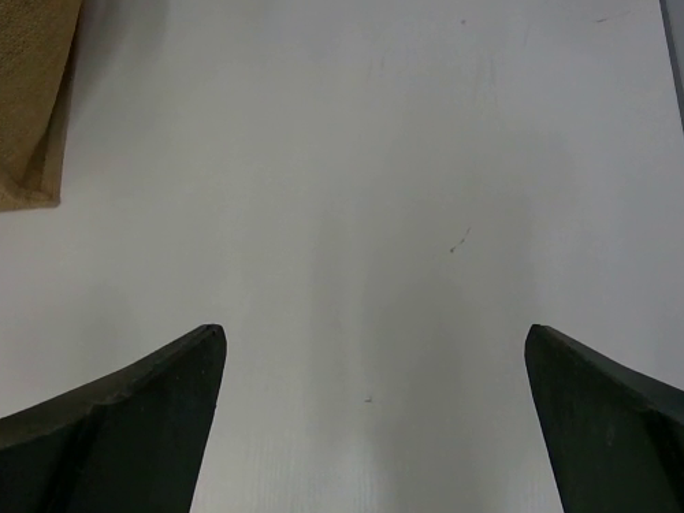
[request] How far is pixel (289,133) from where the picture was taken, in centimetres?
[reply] Relative to the camera, pixel (289,133) sits at a depth of 43.1 centimetres.
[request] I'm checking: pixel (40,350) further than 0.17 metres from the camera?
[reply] yes
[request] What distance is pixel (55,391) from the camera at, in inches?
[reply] The range from the camera to pixel (55,391) is 15.7 inches.
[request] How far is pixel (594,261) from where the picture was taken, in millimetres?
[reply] The range from the camera to pixel (594,261) is 369 millimetres.
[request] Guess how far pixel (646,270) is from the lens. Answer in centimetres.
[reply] From the viewpoint of this photo, pixel (646,270) is 36.2 centimetres away.
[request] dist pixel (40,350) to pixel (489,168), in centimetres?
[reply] The vector from pixel (40,350) to pixel (489,168) has a length of 36.1 centimetres.
